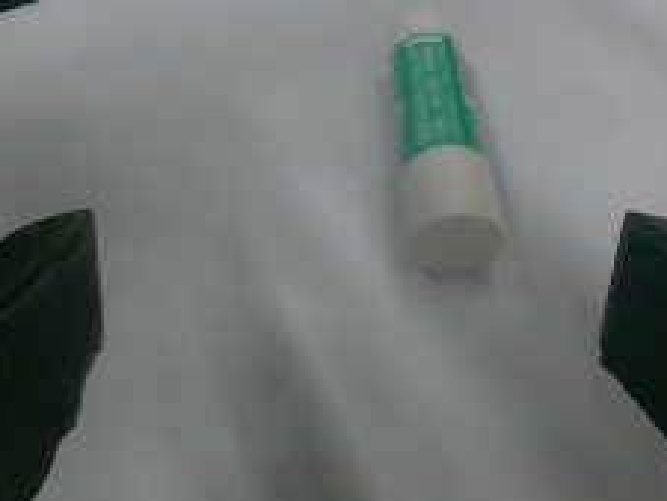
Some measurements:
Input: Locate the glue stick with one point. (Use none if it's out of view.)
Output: 437,140
